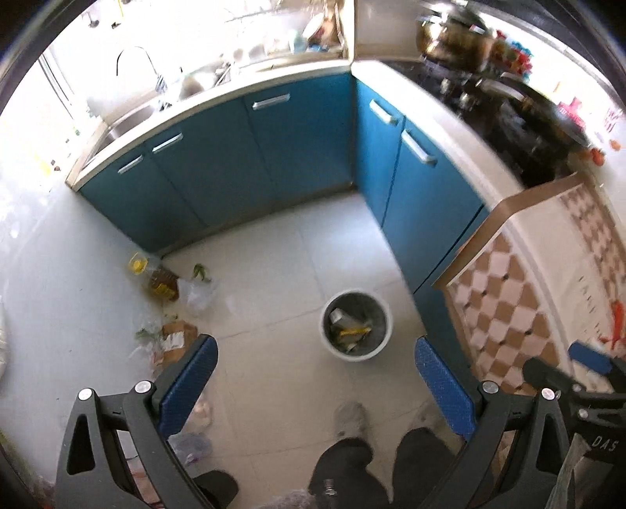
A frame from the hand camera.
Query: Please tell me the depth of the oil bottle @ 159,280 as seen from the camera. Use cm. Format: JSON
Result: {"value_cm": 101.4}
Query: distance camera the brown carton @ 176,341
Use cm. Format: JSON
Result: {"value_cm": 90.9}
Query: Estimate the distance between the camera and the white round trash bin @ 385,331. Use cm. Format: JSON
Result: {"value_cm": 76.5}
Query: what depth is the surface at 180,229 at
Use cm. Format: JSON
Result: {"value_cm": 111.8}
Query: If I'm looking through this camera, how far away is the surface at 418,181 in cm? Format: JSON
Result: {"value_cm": 61.0}
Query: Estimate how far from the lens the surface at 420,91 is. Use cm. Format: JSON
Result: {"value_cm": 49.2}
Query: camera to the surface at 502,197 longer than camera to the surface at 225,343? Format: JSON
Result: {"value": false}
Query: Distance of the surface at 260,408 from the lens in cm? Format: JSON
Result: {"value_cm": 89.2}
